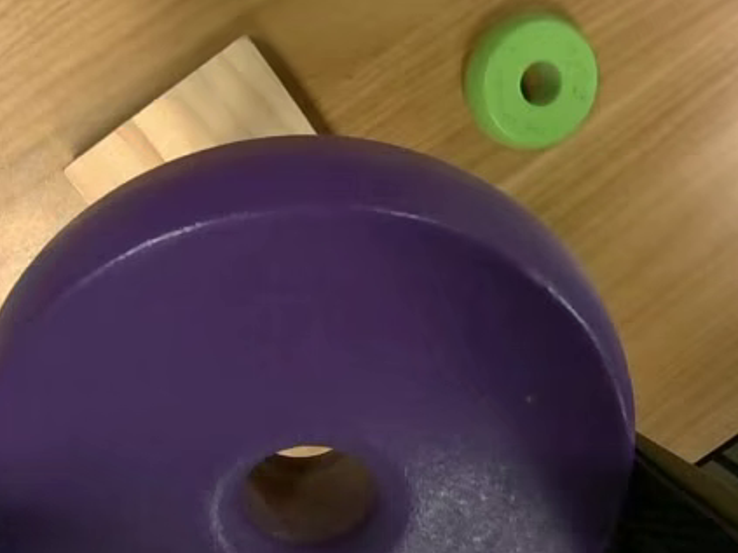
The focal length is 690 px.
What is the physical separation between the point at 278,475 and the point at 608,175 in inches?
10.20

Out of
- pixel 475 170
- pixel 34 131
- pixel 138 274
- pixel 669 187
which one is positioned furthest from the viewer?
pixel 669 187

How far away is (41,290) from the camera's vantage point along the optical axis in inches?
2.65

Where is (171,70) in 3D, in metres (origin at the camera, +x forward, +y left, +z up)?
(0.251, 0.075, 0.079)

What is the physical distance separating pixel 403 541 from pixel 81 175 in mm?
199

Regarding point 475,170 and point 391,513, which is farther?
point 475,170

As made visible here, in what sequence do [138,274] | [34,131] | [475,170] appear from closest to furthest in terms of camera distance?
[138,274] → [34,131] → [475,170]

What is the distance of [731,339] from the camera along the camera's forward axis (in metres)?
0.357

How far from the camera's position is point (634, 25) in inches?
11.56

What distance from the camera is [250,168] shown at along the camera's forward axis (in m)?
0.069

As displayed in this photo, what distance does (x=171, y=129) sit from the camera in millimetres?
239

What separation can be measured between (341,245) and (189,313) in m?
0.017

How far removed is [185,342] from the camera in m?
0.069

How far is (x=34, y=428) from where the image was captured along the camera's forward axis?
0.071m

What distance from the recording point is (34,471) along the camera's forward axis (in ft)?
0.240

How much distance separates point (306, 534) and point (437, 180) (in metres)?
0.048

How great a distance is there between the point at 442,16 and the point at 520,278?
226mm

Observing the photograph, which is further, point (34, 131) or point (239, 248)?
point (34, 131)

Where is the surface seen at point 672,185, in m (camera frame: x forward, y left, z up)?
(0.322, -0.137, 0.042)

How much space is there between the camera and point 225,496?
0.257 ft

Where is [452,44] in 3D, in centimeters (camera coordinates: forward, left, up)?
(27.6, -3.4, 9.4)

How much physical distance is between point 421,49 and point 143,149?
0.117 m

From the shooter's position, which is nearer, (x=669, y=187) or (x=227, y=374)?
(x=227, y=374)
